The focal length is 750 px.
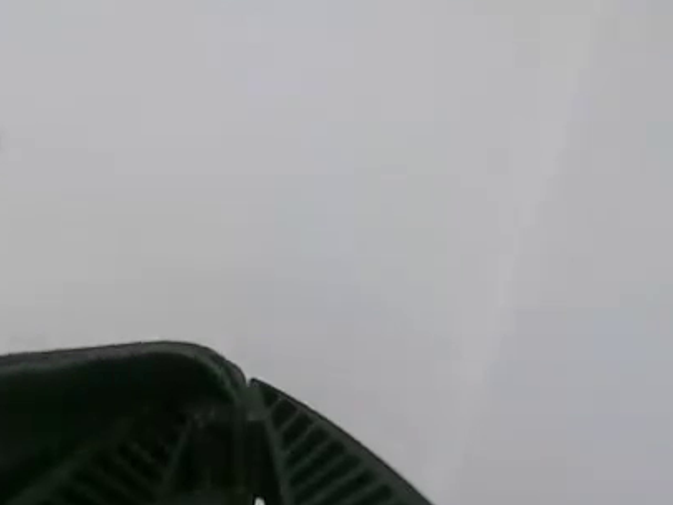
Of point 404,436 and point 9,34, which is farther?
point 404,436

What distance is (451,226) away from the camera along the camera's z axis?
630 mm

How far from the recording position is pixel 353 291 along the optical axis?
1.998 ft

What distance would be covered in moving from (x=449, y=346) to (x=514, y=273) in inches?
3.20

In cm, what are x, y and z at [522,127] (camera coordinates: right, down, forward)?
(15.2, -10.3, 63.8)

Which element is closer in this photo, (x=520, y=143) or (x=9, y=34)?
(x=9, y=34)

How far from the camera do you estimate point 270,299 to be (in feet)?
1.93

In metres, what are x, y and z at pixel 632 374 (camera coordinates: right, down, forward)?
(0.213, 0.088, 0.572)

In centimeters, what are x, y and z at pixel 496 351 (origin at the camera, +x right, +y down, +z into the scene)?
(13.1, 8.2, 64.0)

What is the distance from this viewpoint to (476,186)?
63.3 cm

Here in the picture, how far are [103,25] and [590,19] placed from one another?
39.5 cm

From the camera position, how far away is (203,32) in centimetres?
55.7

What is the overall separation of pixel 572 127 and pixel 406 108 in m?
0.14

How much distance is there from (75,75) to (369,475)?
1.624 feet

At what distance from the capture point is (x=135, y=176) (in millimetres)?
551

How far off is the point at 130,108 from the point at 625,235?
0.38 metres

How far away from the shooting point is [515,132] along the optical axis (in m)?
0.64

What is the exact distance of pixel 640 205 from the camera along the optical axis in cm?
59.2

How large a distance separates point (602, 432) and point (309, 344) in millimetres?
224

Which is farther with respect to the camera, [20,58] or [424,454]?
[424,454]

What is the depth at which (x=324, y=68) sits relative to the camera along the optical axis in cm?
58.7
